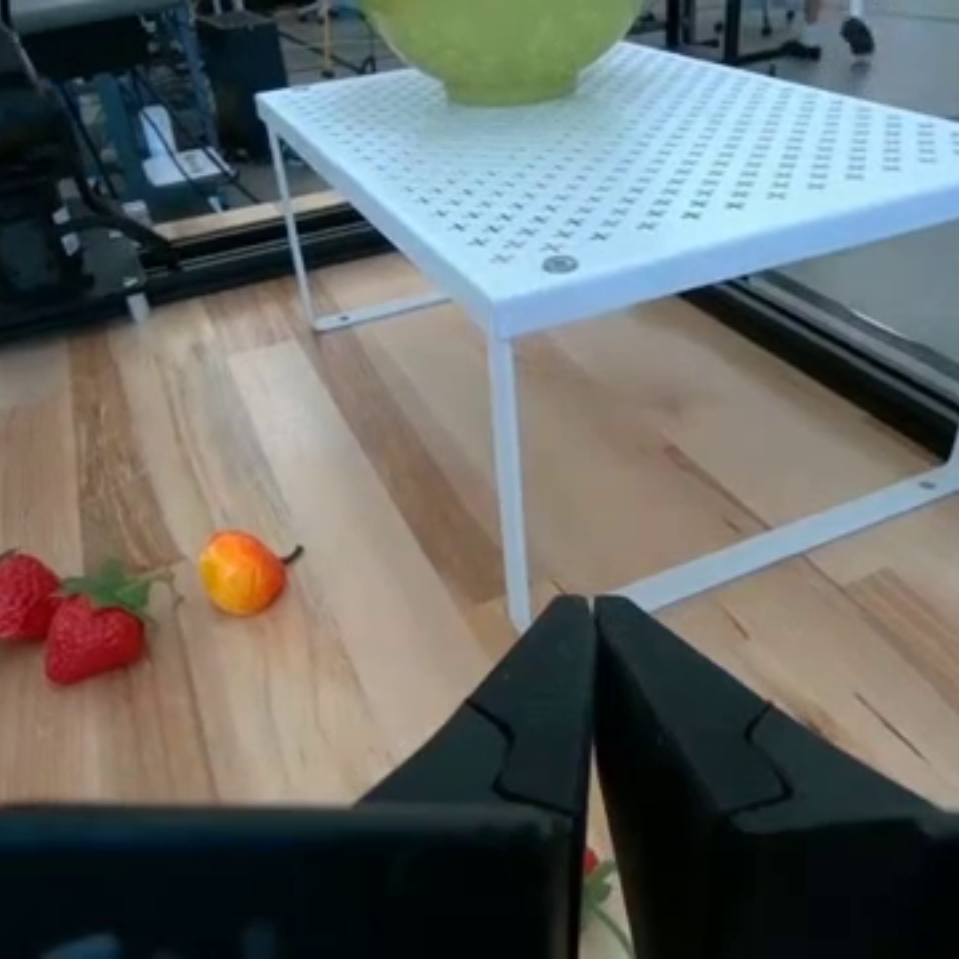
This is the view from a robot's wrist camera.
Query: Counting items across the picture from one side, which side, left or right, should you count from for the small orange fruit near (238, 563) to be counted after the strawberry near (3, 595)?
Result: left
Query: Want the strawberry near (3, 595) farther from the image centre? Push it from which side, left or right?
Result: right
